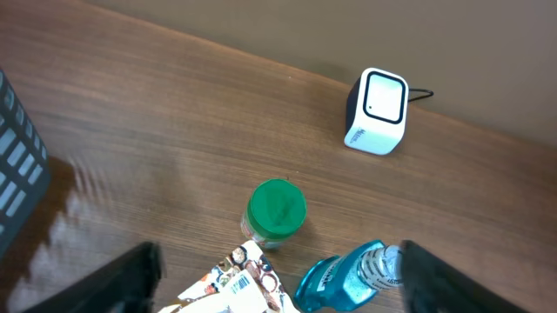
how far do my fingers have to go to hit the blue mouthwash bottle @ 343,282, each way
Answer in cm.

right: 5.7 cm, down: 13.6 cm, forward: 10.4 cm

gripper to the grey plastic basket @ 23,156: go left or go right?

left

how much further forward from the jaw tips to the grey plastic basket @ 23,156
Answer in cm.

16.8 cm

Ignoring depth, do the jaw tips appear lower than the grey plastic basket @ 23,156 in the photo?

yes

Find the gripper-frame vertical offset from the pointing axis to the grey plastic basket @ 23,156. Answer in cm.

down: 4.4 cm

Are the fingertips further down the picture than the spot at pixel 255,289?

no

